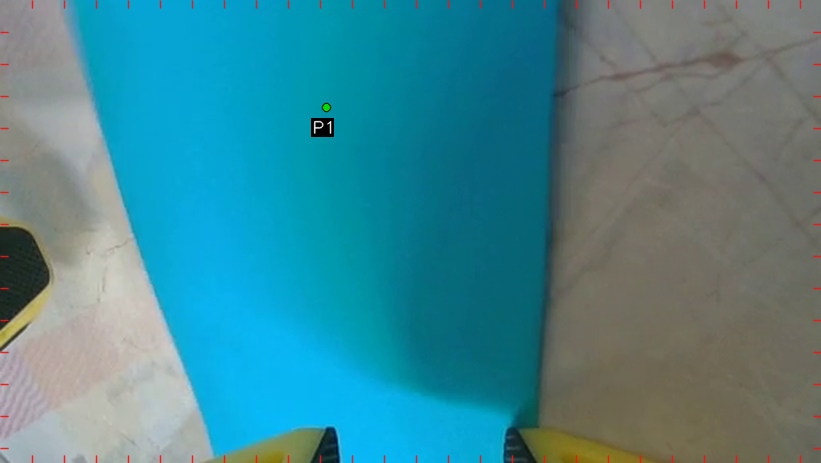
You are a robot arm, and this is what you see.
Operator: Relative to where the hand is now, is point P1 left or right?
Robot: Left.
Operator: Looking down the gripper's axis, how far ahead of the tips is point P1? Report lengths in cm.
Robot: 1.9 cm.
